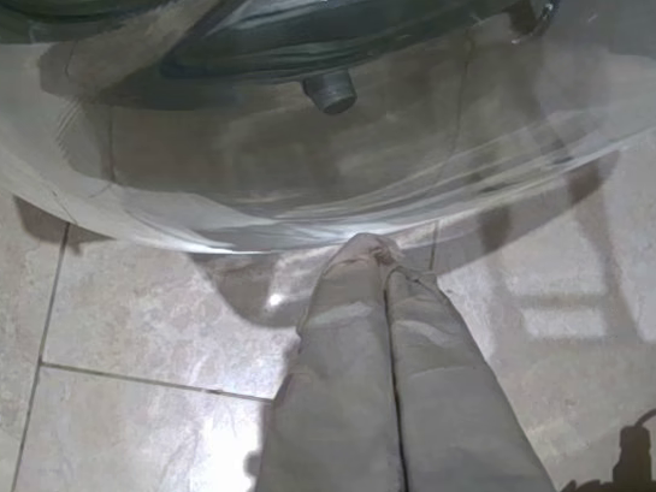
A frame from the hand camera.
The distance between the lens and point (234,438) is 69.5 cm.
In the real scene, point (515,235) and point (561,367) are separated by 13.2 cm, point to point.
In this image, the depth of point (561,367) is roughly 71.9 cm.
Point (259,315) is at a depth of 72.2 cm.
The range from the camera to point (231,427) is 69.6 cm.
The z-distance from the camera to point (515,235) is 74.9 cm.
Point (65,261) has a depth from the camera of 72.7 cm.
Seen from the camera, point (61,301) lies at a depth of 71.8 cm.
